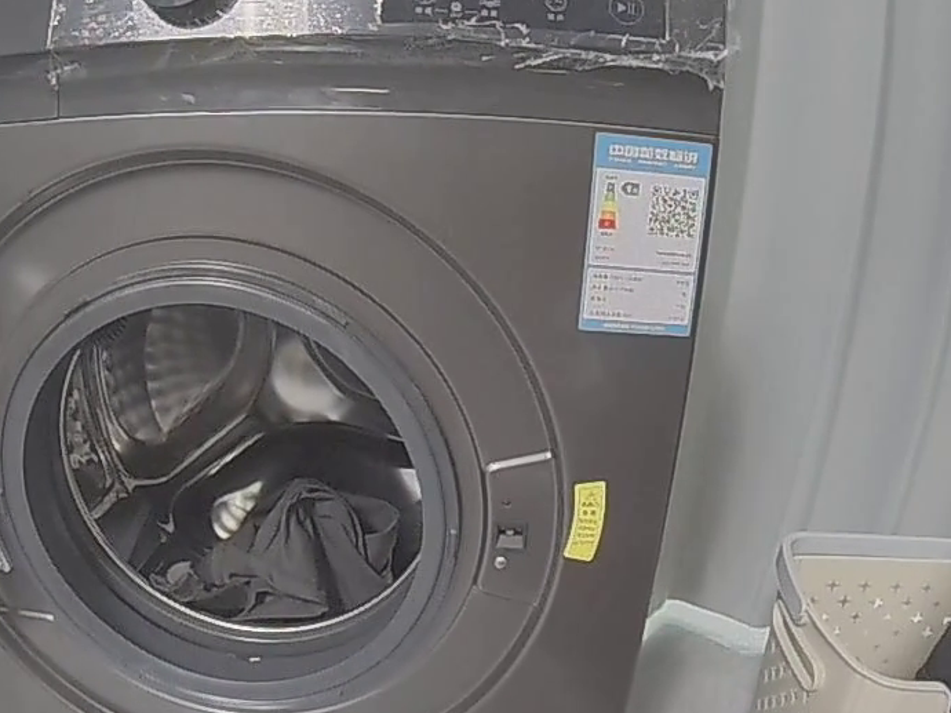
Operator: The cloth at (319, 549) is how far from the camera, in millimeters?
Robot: Around 668 mm.
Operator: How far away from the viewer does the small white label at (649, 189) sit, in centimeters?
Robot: That's 38.1 cm.
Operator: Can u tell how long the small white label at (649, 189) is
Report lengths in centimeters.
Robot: About 11.1 cm, I think.
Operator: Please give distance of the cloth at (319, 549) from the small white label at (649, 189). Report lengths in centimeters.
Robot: Straight line: 44.8 cm.
